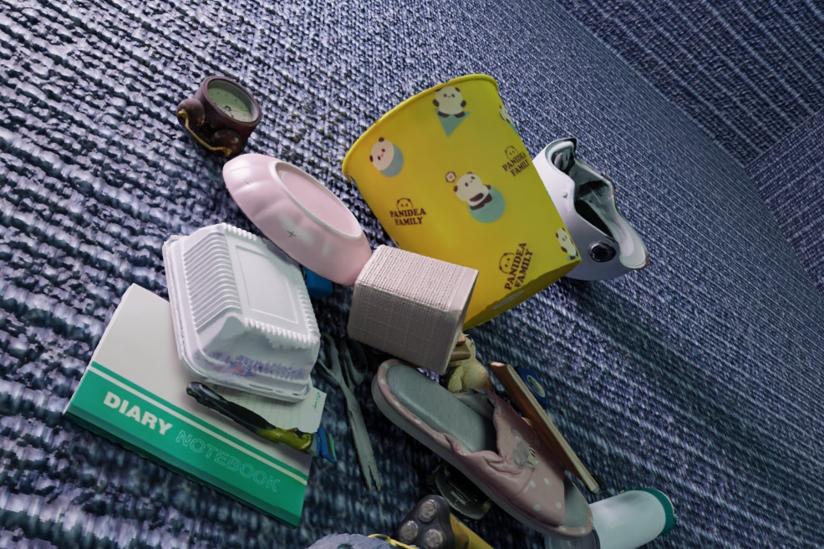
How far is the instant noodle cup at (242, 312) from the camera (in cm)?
70.9
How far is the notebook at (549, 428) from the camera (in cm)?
86.2
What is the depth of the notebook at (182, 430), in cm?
65.4
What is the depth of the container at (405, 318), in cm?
79.2
